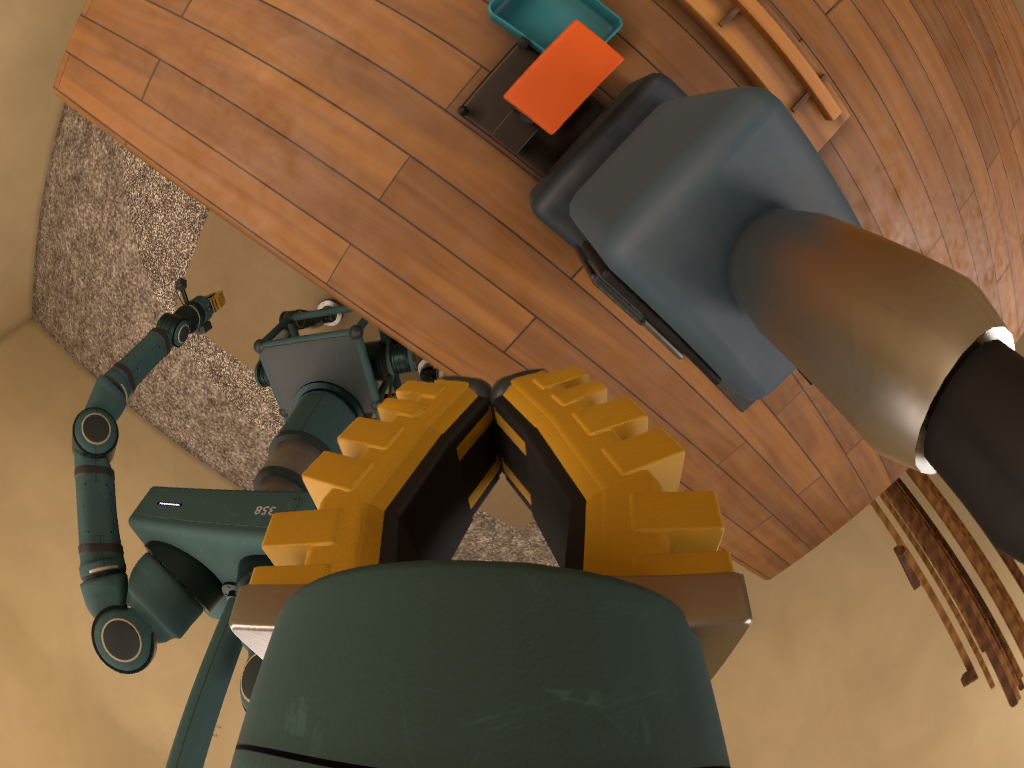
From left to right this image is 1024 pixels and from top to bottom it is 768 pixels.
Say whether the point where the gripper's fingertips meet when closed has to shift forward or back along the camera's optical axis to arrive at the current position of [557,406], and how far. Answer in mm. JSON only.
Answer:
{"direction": "back", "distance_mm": 19}

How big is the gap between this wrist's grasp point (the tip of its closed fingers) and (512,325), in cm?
39.7

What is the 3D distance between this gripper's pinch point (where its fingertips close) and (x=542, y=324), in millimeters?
398

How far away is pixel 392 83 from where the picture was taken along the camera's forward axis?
361 millimetres

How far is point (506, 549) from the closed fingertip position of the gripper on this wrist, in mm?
2086

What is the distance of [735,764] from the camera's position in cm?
123.7

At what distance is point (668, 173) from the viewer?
0.190 m

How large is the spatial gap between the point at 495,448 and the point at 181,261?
5.776 feet

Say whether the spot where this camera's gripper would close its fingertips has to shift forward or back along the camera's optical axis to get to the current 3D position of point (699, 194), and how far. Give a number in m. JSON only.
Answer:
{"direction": "forward", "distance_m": 0.069}

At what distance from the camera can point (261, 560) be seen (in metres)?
0.500

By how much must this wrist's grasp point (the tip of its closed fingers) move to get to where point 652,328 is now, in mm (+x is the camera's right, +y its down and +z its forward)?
(105, -55, 183)

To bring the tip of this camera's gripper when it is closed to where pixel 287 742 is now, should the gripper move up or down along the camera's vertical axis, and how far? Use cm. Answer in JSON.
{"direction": "down", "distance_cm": 1.8}

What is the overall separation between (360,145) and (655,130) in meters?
0.306

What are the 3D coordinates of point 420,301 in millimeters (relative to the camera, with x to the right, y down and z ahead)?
(-105, -95, 489)

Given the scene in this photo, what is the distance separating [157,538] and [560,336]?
0.711m

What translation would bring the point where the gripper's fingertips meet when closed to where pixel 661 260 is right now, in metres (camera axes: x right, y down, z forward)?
(0.079, -0.077, 0.088)

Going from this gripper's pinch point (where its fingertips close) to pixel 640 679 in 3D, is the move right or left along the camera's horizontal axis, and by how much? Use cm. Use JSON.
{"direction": "right", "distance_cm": 1.7}

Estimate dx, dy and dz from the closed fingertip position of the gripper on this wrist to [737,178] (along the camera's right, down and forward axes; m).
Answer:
(0.116, -0.118, 0.063)

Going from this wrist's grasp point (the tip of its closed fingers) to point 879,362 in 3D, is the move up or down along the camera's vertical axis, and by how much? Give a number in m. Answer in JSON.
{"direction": "up", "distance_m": 0.022}

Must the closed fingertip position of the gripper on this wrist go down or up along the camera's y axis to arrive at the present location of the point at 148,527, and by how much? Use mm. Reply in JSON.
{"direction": "down", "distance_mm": 217}
